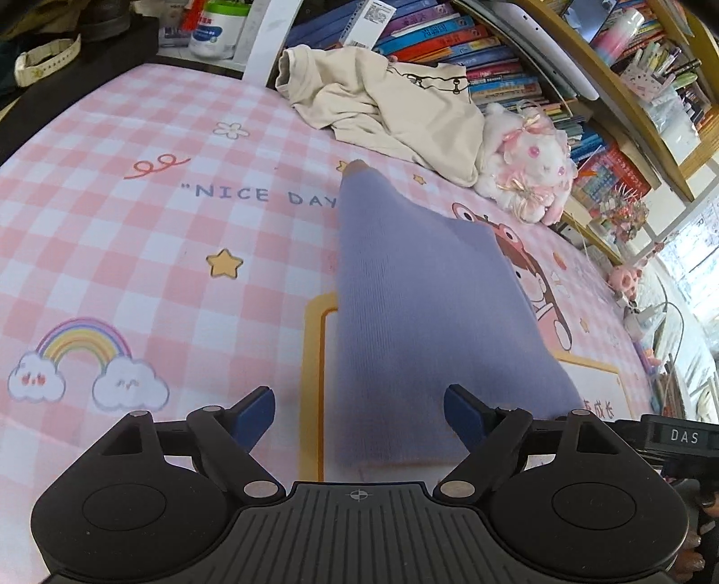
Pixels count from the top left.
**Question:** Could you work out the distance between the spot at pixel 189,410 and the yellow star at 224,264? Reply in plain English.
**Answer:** It's about 10.0 centimeters.

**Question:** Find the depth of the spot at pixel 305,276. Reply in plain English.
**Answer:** About 23.5 centimeters from the camera.

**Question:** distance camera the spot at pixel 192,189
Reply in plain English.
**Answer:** Close to 23.0 centimeters.

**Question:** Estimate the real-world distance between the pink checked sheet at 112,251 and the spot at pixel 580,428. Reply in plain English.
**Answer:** Straight line: 25.5 centimeters.

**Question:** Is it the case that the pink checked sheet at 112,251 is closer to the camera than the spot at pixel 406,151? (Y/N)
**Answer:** Y

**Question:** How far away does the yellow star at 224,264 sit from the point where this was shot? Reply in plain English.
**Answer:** It's about 20.9 centimeters away.

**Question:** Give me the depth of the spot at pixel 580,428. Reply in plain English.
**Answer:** Looks like 7.7 centimeters.

